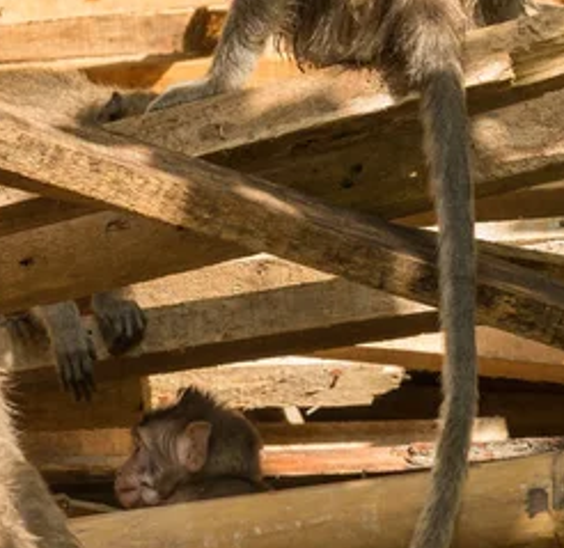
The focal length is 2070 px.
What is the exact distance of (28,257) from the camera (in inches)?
239

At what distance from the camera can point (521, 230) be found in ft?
23.4

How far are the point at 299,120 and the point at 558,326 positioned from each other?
933mm

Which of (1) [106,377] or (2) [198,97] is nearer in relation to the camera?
(2) [198,97]

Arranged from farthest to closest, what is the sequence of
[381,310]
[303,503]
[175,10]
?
[175,10] → [381,310] → [303,503]

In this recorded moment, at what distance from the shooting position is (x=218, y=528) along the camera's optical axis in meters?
5.31

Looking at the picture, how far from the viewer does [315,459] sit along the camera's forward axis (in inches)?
269

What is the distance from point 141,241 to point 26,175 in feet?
2.47

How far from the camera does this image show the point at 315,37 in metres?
6.36

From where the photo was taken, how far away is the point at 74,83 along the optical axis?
629 cm

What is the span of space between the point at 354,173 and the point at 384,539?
1.16 metres

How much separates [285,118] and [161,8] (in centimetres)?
228

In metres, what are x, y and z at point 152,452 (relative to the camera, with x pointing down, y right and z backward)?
(0.55, -0.40, -6.40)

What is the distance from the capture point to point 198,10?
7.18m

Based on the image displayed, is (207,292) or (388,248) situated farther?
(207,292)

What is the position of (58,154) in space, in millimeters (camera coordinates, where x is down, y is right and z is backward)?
(-299, -559, -5216)

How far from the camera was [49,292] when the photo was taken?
615 cm

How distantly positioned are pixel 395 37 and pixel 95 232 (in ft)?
3.38

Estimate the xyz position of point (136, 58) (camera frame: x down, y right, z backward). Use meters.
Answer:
(-0.77, -0.52, -7.43)

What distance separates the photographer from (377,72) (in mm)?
5947

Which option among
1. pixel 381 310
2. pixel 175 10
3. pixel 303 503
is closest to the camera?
pixel 303 503

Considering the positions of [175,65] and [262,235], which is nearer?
[262,235]

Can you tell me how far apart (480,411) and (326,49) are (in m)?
1.78
